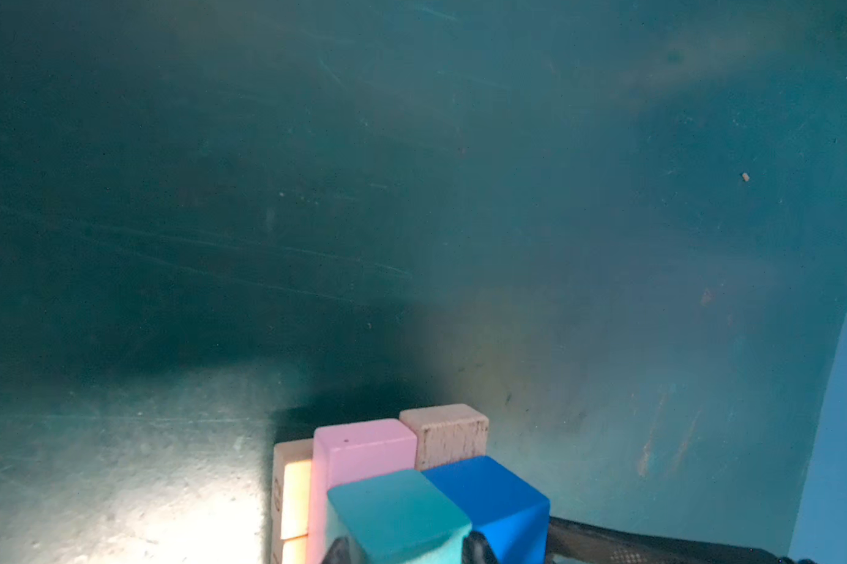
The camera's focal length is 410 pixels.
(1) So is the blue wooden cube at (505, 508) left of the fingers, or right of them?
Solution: Right.
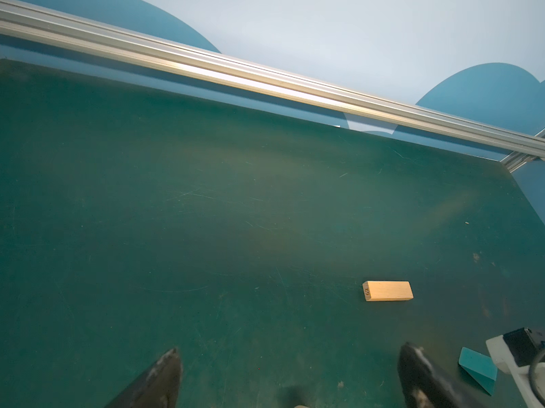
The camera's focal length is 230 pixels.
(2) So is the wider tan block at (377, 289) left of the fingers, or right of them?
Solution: Right.
